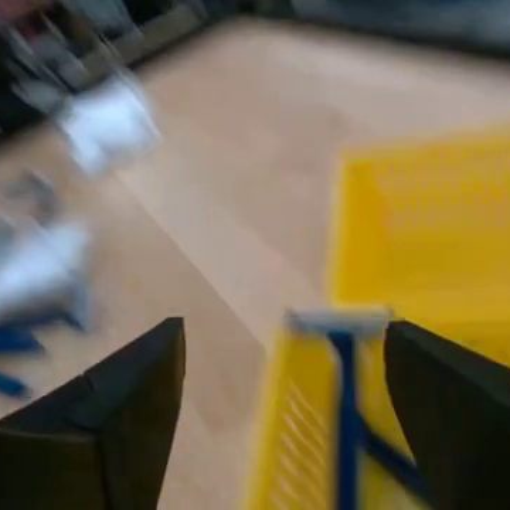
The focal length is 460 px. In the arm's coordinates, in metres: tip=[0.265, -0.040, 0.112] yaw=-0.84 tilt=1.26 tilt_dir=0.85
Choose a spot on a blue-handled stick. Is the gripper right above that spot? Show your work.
Blue-handled stick: at (346, 411)
Going straight down, the gripper lands at: (355, 491)
Offset right in the image ≈ 0.004 m
Offset up in the image ≈ 0.025 m
Image right, in the arm's axes = (cos(yaw), sin(yaw)) = (cos(-0.84), sin(-0.84)) = (0.667, -0.745)
Image up, in the arm's axes = (-sin(yaw), cos(yaw)) = (0.745, 0.667)
Move = offset right * image right + offset up * image up = 0.004 * (0.667, -0.745) + 0.025 * (0.745, 0.667) = (0.021, 0.014) m
New position = tip + move = (0.265, -0.040) + (0.021, 0.014) = (0.286, -0.026) m
Length of the move = sqrt(0.021^2 + 0.014^2) = 0.025 m
Lined up (within 0.02 m)? 0.025 >= 0.02, so no
